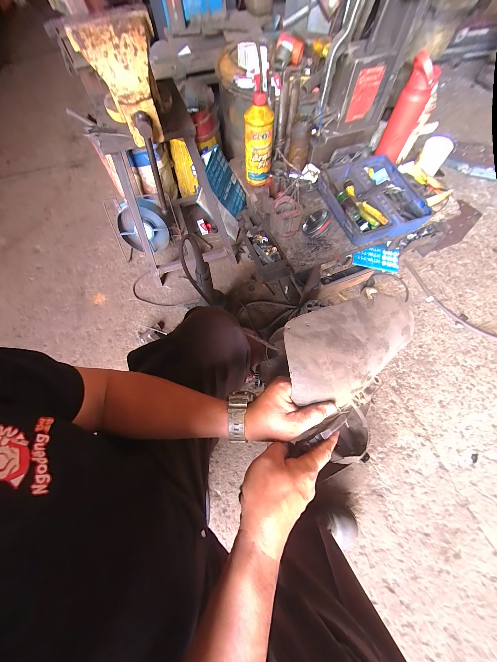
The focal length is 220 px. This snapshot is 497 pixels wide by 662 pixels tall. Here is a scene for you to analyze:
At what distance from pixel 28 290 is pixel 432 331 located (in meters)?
1.735

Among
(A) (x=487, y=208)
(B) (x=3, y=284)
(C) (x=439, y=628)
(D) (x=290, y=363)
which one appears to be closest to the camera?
(D) (x=290, y=363)

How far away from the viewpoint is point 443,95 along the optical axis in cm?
172.7

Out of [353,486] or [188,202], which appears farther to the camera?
[188,202]

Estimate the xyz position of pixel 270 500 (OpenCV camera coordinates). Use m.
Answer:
(0.023, 0.177, 0.230)

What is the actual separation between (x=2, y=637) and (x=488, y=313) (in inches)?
57.03

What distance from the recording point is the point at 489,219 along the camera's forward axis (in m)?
1.131

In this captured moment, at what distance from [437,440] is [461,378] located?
25.2 cm

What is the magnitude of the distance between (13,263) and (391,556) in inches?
72.28

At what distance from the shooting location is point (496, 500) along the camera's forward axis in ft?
2.151

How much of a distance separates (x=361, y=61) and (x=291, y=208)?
44.1cm

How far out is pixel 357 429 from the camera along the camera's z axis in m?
0.683

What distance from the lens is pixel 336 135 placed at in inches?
29.43

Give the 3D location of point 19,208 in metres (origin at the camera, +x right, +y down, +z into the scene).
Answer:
(-1.295, -0.691, 1.251)

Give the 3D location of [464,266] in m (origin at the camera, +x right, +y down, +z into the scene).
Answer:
(0.984, -0.293, 1.010)

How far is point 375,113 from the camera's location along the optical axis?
2.441ft

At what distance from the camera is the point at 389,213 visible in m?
0.630

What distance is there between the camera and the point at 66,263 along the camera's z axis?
103.4cm

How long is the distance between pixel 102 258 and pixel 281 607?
4.210 feet

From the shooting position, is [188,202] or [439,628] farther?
[188,202]

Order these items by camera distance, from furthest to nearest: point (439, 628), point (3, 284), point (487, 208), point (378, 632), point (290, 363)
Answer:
point (487, 208), point (3, 284), point (439, 628), point (378, 632), point (290, 363)

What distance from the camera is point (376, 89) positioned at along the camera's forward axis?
0.689 m

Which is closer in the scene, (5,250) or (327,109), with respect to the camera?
(327,109)
